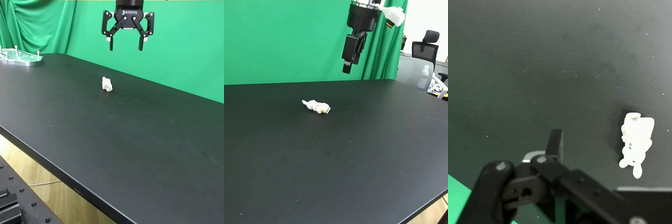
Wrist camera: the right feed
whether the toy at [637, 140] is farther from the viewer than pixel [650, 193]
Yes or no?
yes
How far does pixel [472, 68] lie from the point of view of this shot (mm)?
around 350 mm
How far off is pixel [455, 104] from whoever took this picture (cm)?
around 38.2 cm
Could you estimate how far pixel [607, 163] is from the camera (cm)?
around 36.4 cm
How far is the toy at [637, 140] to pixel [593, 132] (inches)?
around 2.7 in
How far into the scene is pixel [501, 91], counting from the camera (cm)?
around 35.4 cm
